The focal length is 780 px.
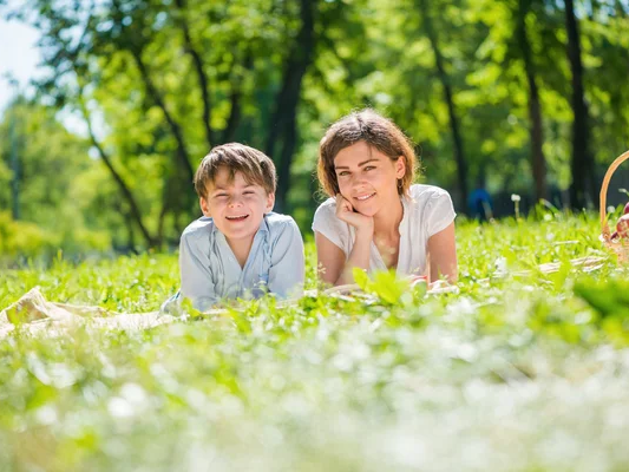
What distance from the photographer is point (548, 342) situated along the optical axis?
2134mm

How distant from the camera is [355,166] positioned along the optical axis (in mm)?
4888

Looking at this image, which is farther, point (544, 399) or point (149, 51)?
point (149, 51)

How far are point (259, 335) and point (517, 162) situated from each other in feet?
112

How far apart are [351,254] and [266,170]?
2.53 feet

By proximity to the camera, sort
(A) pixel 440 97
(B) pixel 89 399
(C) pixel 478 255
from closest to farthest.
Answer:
1. (B) pixel 89 399
2. (C) pixel 478 255
3. (A) pixel 440 97

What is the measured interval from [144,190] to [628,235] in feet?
135

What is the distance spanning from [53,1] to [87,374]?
50.2 ft

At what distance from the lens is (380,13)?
23.2m

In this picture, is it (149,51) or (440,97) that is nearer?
(149,51)

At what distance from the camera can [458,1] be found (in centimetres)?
2164

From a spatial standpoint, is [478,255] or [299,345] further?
[478,255]

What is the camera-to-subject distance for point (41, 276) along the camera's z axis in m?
7.32

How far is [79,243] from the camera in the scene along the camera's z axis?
57.4 metres

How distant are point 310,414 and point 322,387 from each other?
0.69 feet

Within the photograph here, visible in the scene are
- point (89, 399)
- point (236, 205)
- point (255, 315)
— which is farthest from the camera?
point (236, 205)

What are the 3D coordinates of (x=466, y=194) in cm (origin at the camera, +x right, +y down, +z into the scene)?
(443, -122, 2263)

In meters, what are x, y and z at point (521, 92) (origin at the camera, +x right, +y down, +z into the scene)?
(5.91, -4.10, 22.24)

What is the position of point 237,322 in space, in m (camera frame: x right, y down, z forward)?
(-0.31, 0.35, 3.15)

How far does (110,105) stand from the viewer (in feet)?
81.0

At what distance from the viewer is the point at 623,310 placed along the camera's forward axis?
2.41 metres

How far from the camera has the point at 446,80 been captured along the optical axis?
21.8 m

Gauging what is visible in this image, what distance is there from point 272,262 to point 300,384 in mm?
2774
